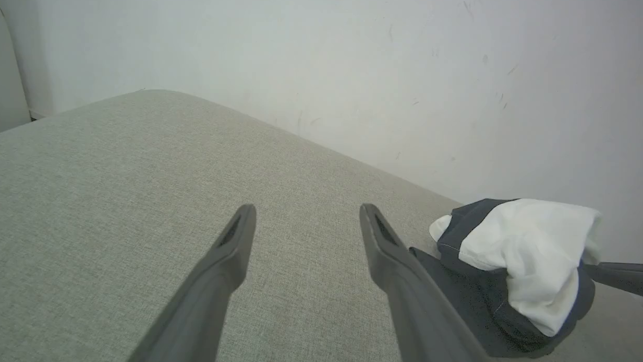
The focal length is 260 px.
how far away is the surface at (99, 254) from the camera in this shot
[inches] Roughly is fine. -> About 7 inches.
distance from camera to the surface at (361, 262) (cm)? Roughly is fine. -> About 26 centimetres from the camera.
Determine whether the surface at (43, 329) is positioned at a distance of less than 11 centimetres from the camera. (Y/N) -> N
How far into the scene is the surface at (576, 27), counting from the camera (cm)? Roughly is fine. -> About 46 centimetres from the camera.
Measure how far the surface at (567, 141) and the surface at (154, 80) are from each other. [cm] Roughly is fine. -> Approximately 99 centimetres.
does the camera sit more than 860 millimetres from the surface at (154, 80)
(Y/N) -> N
